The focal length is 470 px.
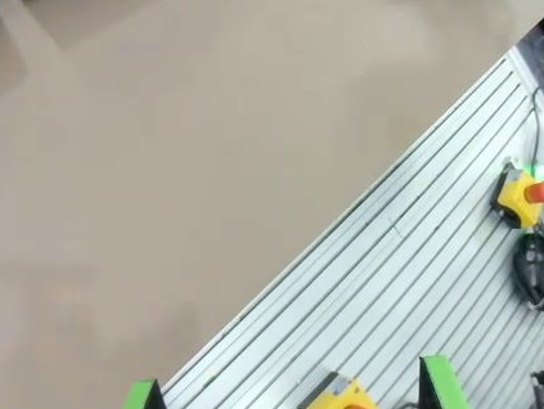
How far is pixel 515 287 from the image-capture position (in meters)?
0.780

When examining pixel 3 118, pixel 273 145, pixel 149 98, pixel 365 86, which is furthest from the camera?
pixel 365 86

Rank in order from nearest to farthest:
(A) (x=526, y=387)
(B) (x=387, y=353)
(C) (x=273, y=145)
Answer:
(C) (x=273, y=145) < (B) (x=387, y=353) < (A) (x=526, y=387)

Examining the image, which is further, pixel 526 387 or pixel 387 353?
pixel 526 387

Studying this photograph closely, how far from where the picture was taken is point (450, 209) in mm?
730

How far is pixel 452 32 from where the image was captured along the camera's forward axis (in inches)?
23.31

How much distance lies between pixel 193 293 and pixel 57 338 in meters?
0.128

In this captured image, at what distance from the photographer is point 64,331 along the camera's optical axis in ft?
1.181

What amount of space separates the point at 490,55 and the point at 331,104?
0.313m

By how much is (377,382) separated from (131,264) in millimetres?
426

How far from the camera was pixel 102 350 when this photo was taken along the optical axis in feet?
1.218

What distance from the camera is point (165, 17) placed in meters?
0.429

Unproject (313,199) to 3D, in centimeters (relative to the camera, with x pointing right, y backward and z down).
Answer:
(4.1, -47.1, -0.5)

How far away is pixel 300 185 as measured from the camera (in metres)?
0.466

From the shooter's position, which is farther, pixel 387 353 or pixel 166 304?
pixel 387 353

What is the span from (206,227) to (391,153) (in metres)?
0.231

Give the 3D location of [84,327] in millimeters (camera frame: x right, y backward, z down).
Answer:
(-160, -367, 102)

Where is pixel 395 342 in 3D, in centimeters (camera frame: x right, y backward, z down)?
(18.4, -65.9, 20.4)

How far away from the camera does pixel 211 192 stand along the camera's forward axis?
0.428 meters

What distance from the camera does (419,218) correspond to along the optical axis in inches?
27.58

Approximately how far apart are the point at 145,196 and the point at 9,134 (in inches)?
5.33

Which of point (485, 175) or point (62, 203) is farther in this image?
point (485, 175)

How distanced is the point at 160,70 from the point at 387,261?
424 millimetres
